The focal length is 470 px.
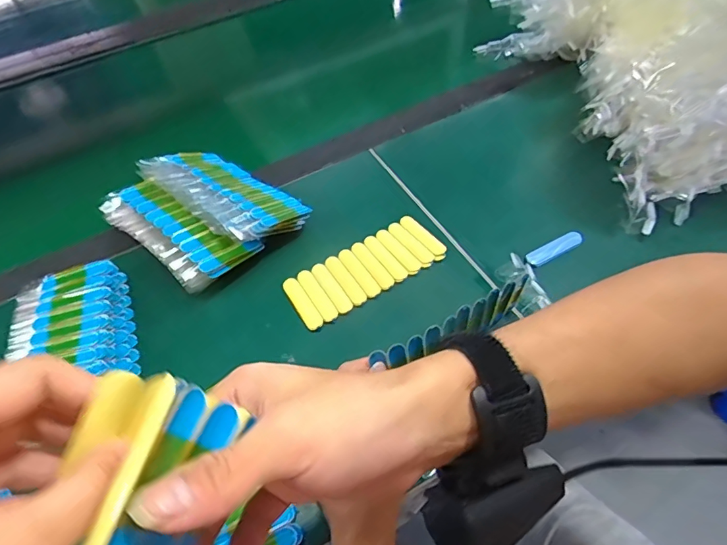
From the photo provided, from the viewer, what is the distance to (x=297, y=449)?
167 mm

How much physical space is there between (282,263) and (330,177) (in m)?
0.132

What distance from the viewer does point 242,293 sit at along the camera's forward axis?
1.521 feet

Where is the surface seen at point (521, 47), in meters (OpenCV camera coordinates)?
(0.231, -0.328, 0.690)

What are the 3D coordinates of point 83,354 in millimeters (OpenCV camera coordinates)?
(-232, 68, 392)

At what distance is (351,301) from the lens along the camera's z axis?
442mm

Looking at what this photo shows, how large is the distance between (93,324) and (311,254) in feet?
0.671

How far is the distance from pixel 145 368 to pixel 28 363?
281 millimetres

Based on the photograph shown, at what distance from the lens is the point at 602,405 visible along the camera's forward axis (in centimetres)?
23.6

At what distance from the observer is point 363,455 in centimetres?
17.8

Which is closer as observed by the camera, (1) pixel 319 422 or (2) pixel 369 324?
(1) pixel 319 422

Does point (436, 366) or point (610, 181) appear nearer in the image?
point (436, 366)

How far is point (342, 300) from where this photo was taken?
44.3cm

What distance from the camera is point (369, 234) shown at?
1.615 feet

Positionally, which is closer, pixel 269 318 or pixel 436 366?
pixel 436 366

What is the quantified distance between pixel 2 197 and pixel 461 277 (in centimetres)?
127.7

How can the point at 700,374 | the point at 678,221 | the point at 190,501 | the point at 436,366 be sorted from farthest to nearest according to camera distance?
the point at 678,221 → the point at 700,374 → the point at 436,366 → the point at 190,501

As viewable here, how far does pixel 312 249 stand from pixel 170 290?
146 millimetres

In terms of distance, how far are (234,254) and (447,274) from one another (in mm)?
205

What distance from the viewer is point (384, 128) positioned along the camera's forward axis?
599 mm

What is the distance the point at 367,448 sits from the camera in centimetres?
17.8

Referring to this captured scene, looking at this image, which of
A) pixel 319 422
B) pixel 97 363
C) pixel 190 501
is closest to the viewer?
pixel 190 501

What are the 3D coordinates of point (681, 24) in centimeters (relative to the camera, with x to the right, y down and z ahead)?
(33.8, -26.4, 50.3)
